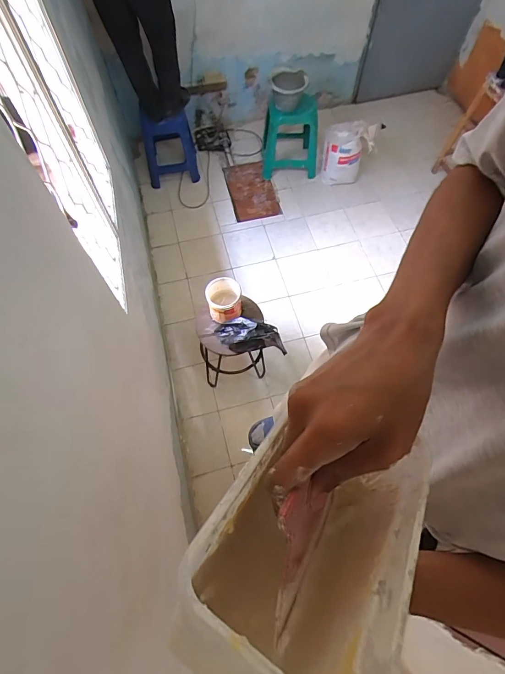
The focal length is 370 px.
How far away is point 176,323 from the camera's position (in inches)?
86.92

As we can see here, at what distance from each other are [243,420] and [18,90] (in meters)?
1.596

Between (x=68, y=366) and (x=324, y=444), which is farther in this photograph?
(x=68, y=366)

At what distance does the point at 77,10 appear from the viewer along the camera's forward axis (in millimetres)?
1779

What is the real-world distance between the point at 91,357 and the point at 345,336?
980mm

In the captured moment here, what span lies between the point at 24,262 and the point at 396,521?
1.047m

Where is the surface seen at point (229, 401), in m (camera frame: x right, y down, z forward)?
(-0.128, 0.357, 2.025)

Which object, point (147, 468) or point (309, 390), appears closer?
point (309, 390)

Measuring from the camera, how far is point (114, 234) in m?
1.542

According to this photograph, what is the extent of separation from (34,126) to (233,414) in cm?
148.4

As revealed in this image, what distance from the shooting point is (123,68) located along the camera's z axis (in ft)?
6.984

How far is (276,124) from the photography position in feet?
8.448

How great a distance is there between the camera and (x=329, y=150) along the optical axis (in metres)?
2.543

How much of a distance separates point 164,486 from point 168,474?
2.29 inches

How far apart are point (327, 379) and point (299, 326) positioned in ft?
6.477

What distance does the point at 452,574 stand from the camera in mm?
325

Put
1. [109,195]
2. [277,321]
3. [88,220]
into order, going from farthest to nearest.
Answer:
[277,321], [109,195], [88,220]

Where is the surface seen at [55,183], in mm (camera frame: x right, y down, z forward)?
(-616, -478, 1140)

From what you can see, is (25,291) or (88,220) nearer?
(25,291)

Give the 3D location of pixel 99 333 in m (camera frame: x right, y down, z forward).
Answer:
(-0.523, -0.012, 1.250)

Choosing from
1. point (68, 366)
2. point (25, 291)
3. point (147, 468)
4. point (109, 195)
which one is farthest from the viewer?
point (109, 195)

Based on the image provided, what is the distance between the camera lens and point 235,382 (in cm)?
206.2

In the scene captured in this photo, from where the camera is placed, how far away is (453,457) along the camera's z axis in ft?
0.958
